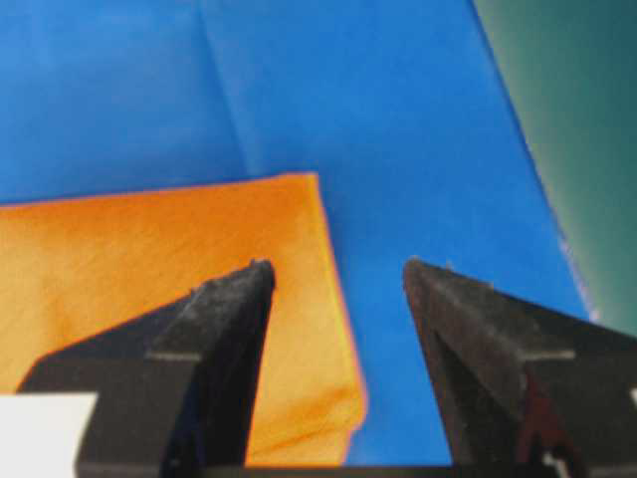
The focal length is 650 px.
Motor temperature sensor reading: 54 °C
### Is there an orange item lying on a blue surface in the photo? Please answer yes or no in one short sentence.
Yes, an orange item is lying on a blue surface.

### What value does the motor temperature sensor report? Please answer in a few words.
54 °C

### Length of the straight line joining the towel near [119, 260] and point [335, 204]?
Estimated: 114 mm.

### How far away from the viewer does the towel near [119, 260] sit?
It's 301 mm away.

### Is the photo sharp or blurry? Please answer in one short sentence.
The photo is somewhat blurry and lacks fine detail.

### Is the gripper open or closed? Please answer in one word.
Open

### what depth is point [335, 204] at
343 mm or so.

